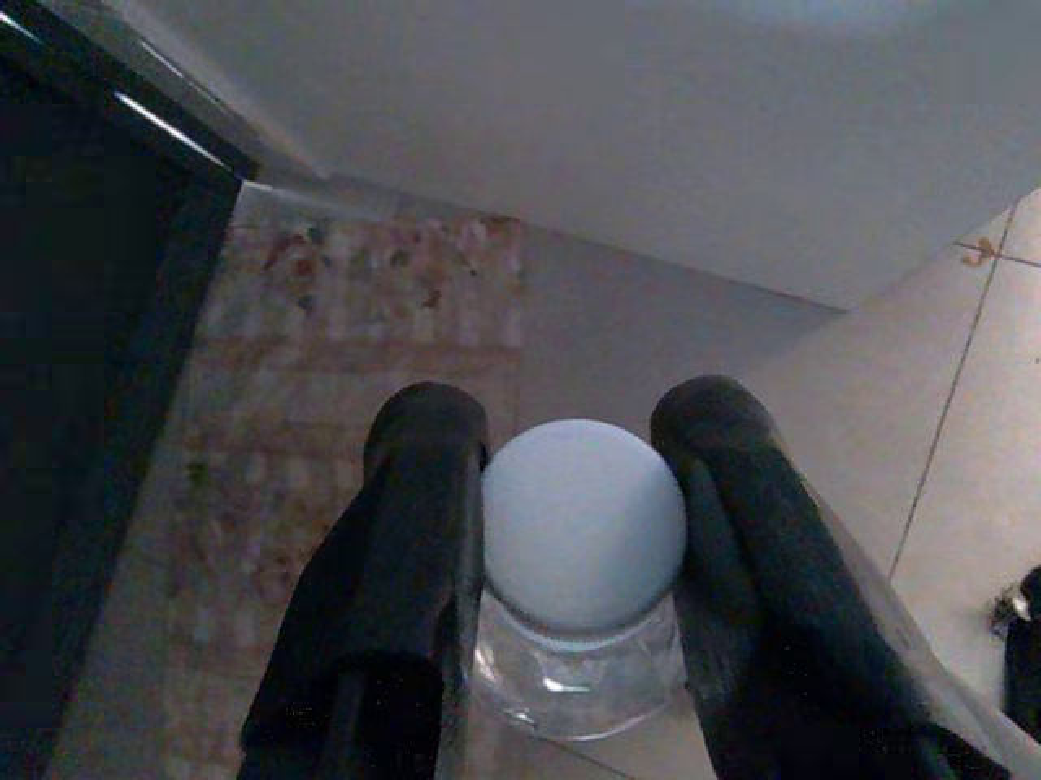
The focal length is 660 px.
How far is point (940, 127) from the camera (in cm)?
29.5
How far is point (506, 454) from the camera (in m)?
0.085
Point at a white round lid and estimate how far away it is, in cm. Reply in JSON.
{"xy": [583, 502], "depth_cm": 8.0}
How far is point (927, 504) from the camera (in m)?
0.589
